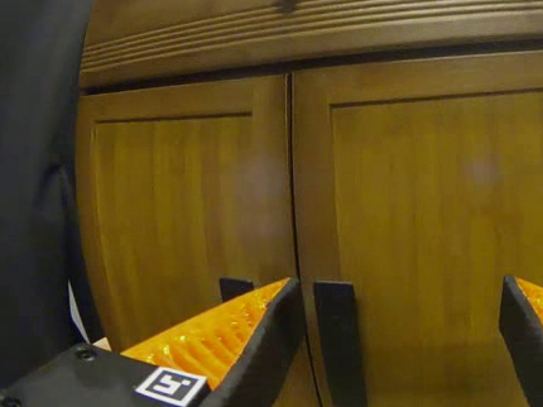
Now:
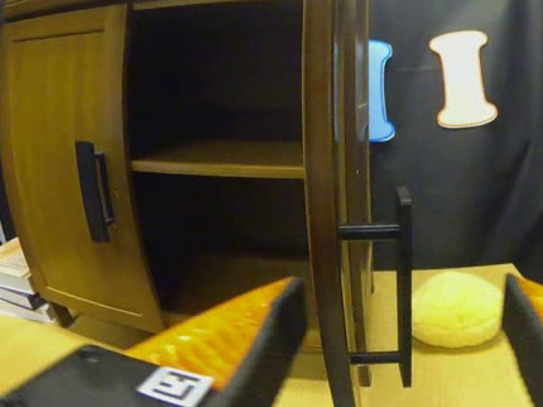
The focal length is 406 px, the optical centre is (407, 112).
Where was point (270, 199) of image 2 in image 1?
hidden
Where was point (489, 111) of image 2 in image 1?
out of view
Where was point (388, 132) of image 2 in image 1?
out of view
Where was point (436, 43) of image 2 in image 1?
out of view
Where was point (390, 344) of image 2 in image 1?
out of view
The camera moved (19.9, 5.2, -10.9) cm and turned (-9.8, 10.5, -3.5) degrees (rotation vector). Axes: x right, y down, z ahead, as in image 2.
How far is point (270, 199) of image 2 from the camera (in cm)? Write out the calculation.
In image 1: hidden, so can't triangulate
Estimated depth ≈ 79.1 cm
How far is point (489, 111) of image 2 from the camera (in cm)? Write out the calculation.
In image 1: out of view, so can't triangulate
Estimated depth ≈ 123.0 cm
